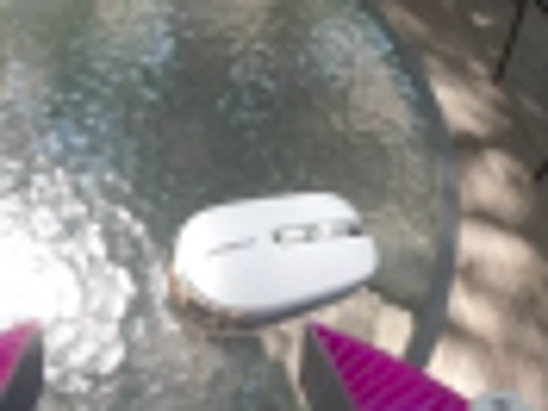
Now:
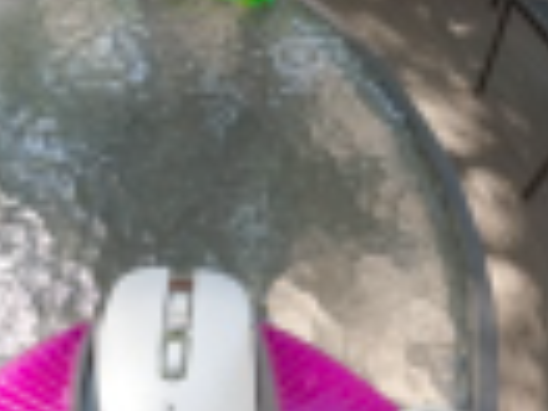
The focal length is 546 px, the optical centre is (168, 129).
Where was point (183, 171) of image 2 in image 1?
[222, 70]
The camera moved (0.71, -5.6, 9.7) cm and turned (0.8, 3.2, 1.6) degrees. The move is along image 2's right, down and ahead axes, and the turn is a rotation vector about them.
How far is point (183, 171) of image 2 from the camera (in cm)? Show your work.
In image 1: (222, 70)
Lens distortion: small
With the camera's turn undone = (222, 70) rotated by (-0.8, -3.2, -1.6) degrees = (190, 77)
Disparity in y = 77 - 171 = -94 px
Pixels from centre = 77 - 129 = -52 px
Depth = (focal length * move down - pixels from centre * move ahead) / disparity = (546 * (-5.6) - (-52) * 9.7) / (-94) = (-3057.6 - (-504.4)) / (-94) = -2553.2 / (-94) = 27.2 cm
